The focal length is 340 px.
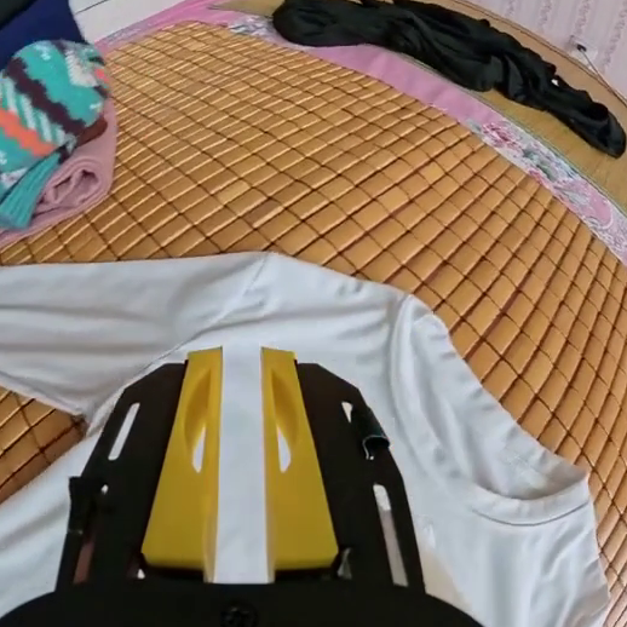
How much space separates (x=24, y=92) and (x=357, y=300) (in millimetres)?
405

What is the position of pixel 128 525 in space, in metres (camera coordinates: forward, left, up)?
(0.052, 0.035, -0.042)

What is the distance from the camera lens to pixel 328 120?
489 mm

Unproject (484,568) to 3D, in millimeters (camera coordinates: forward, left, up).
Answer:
(229, -162, -208)

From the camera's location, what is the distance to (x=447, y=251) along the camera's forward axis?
382mm

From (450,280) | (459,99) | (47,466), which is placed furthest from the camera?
(459,99)

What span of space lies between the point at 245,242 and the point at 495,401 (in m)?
0.300

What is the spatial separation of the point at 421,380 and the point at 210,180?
0.340 meters

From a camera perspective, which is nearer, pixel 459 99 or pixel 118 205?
pixel 118 205

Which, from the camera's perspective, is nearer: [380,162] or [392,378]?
[392,378]

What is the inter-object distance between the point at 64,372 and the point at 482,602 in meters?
0.450

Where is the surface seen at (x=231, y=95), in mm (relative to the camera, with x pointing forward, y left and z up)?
(522, 123, 384)

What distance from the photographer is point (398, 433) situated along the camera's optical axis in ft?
0.916

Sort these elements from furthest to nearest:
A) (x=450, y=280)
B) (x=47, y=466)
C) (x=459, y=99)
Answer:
(x=459, y=99) → (x=450, y=280) → (x=47, y=466)

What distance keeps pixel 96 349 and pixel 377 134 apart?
472 millimetres

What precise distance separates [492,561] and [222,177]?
50.6 centimetres

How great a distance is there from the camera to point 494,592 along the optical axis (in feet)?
0.718

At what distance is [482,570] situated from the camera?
0.228 m

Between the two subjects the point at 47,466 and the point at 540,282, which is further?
the point at 540,282

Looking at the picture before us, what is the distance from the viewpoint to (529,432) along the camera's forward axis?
29.3cm

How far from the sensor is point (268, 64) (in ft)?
1.913

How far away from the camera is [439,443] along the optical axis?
0.278m

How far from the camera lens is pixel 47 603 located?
0.030 meters
